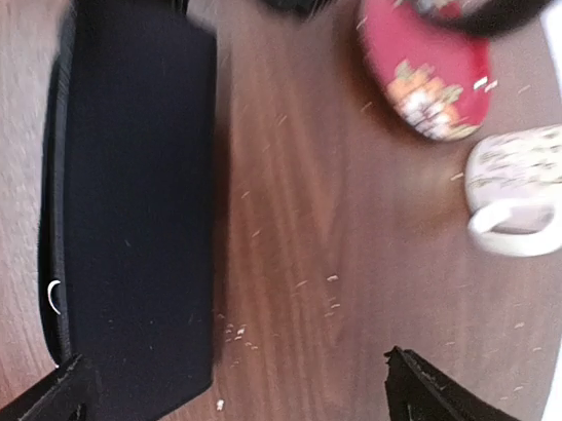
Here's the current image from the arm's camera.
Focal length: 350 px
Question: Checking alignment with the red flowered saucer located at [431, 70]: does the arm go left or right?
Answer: right

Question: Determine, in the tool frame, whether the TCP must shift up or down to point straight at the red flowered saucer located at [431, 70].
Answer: up

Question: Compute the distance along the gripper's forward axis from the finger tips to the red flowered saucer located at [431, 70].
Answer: 8.4 in

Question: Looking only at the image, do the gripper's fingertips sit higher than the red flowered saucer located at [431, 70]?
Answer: no

